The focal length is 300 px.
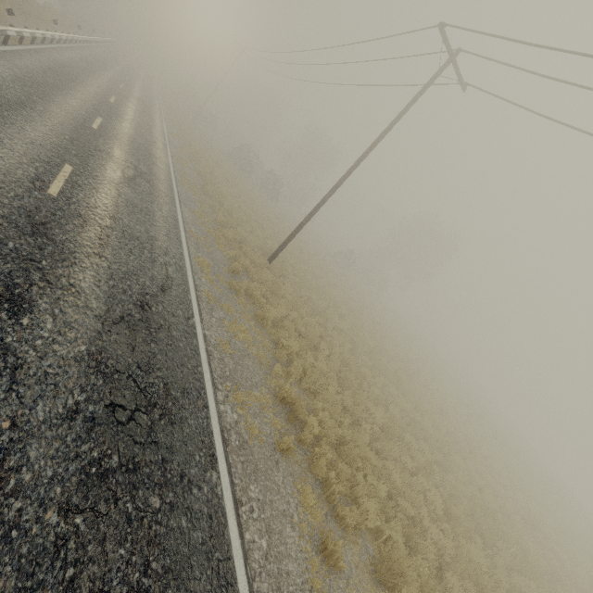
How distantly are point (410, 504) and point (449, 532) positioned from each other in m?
2.07

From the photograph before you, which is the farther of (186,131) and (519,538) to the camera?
(186,131)

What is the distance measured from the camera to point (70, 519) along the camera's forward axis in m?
3.10

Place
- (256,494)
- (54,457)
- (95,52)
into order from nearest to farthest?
1. (54,457)
2. (256,494)
3. (95,52)

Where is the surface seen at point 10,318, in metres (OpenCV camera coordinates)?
(-4.02, 0.31, 4.17)

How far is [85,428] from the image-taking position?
12.6ft

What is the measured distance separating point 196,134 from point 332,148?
25.6 meters

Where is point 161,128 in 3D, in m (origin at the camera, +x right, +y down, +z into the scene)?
(-10.39, -12.96, 22.84)

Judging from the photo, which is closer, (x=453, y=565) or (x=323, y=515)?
(x=323, y=515)

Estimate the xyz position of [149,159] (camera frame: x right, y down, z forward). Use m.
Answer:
(-7.17, -6.67, 14.48)

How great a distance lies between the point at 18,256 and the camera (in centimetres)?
502

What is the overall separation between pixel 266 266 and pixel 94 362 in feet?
35.4

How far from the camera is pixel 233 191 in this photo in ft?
78.9

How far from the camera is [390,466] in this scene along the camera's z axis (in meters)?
8.89

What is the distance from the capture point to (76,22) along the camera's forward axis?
3266 cm

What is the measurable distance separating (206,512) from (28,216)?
6369 mm

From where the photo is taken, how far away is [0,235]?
507 cm

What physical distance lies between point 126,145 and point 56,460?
1431 centimetres

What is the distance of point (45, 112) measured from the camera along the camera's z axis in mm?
10031

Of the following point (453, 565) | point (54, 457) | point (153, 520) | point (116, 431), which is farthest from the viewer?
point (453, 565)

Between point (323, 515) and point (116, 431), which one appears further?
point (323, 515)

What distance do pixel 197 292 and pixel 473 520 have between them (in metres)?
12.4
